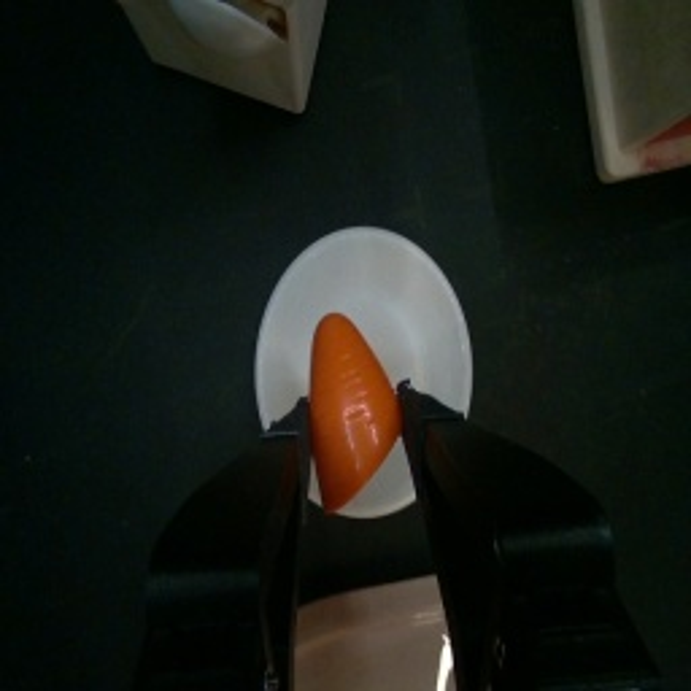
| the spot at pixel x=101, y=624 depth value (millimeters) | 238 |
| estimated 3D distance, the spot at pixel x=495, y=63 to the small plate located at x=373, y=292 (millimeters) | 125 |
| estimated depth of the small plate located at x=373, y=292 (millimeters) | 241 |
| 3D distance between the spot at pixel x=130, y=136 and the spot at pixel x=101, y=624 (millimeters) | 211 |
| lens-to-spot at pixel x=257, y=71 distance (millimeters) | 221 |
